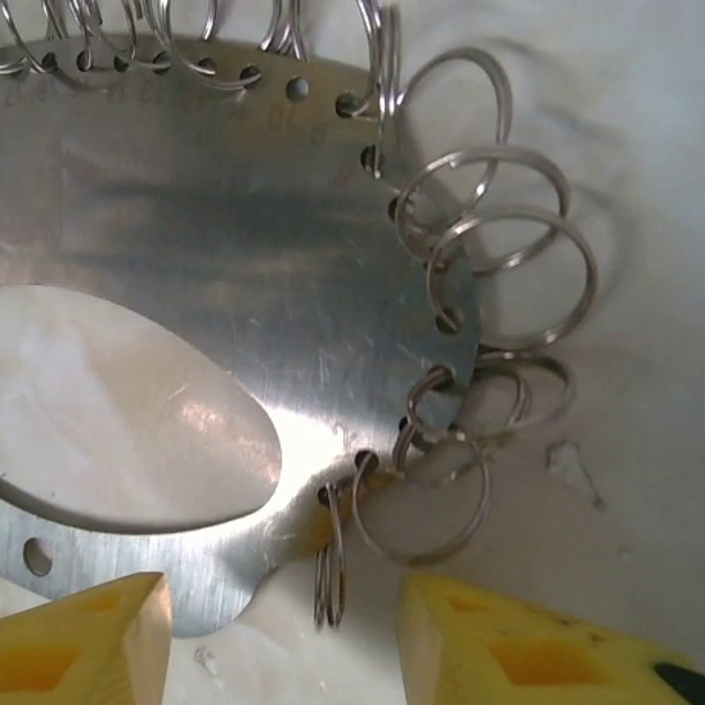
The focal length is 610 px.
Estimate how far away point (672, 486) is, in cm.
8.4
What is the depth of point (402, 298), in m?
0.099
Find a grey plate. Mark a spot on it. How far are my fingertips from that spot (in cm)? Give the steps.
Where the fingertips would meet: pixel (284, 602), depth ≈ 9.3 cm
Grey plate: pixel (221, 215), depth ≈ 11.2 cm
Forward = object depth - fingertip depth = 11.2 - 9.3 = 1.9 cm
Right of the fingertips ≈ -1.2 cm
Down from the fingertips ≈ -6.5 cm
Total distance = sqrt(forward^2 + right^2 + down^2) = sqrt(1.9^2 + (-1.2)^2 + (-6.5)^2) = 6.9 cm
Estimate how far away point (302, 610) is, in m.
0.112
